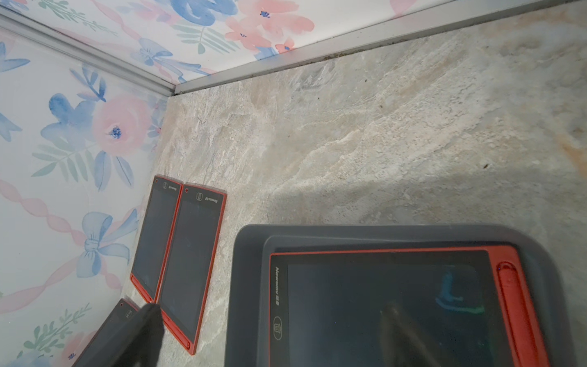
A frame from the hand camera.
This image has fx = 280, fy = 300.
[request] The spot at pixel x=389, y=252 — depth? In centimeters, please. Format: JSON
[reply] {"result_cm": 24.4}
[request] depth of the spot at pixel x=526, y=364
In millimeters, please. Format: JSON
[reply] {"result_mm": 186}
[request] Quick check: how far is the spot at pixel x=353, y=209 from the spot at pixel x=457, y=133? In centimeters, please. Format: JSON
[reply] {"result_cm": 10.9}
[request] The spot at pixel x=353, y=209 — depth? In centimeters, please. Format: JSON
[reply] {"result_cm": 28.3}
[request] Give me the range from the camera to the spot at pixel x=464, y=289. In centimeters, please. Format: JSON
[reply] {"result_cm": 20.8}
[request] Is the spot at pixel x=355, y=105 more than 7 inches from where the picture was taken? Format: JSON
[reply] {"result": true}
